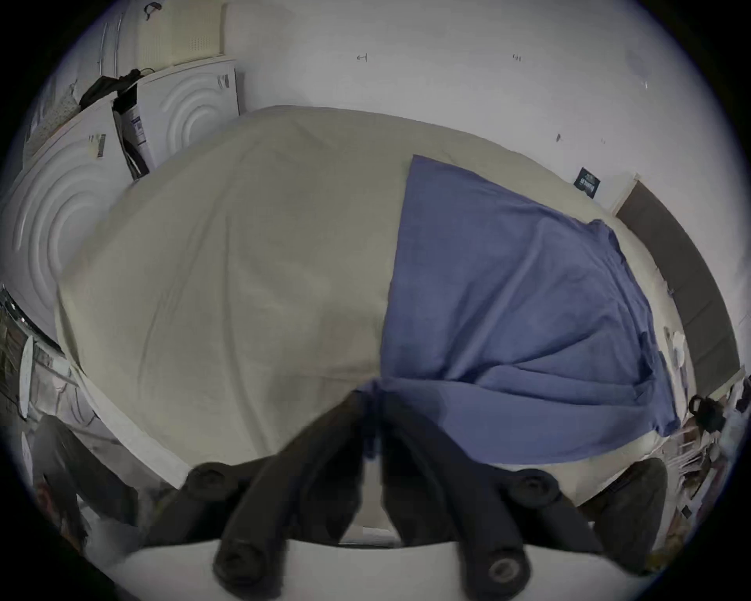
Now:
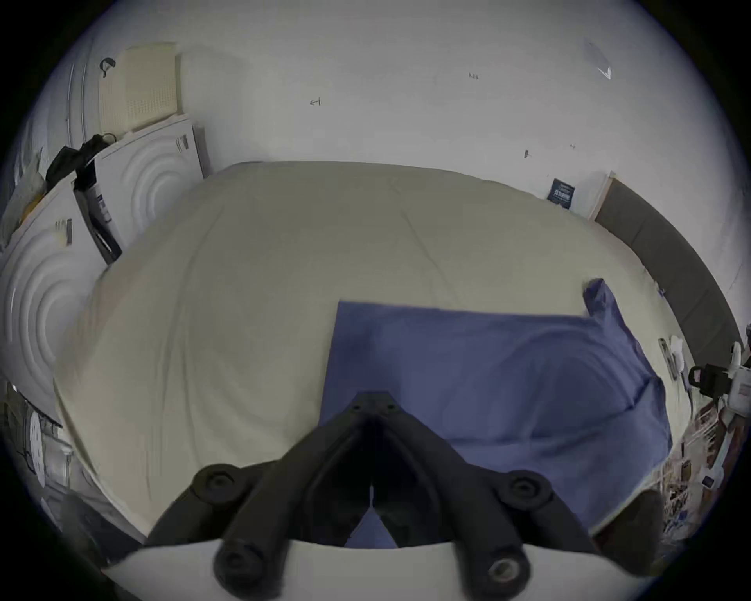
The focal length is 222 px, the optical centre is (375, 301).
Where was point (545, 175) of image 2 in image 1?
[574, 163]
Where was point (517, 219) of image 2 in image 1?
[543, 185]
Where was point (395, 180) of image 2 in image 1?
[433, 133]
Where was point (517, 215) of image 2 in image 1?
[543, 183]
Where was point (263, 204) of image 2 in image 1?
[310, 130]
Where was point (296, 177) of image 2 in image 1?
[339, 117]
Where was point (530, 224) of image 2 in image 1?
[555, 192]
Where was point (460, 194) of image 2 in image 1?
[493, 155]
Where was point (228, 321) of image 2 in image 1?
[282, 195]
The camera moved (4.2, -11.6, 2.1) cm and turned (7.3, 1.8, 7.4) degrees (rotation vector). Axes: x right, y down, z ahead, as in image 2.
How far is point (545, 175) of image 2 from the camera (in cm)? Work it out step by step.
In image 1: (574, 163)
Lens distortion: too large to triangulate
Depth ≈ 79.4 cm
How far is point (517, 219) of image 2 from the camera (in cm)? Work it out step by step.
In image 1: (543, 185)
Lens distortion: too large to triangulate
Depth ≈ 52.7 cm
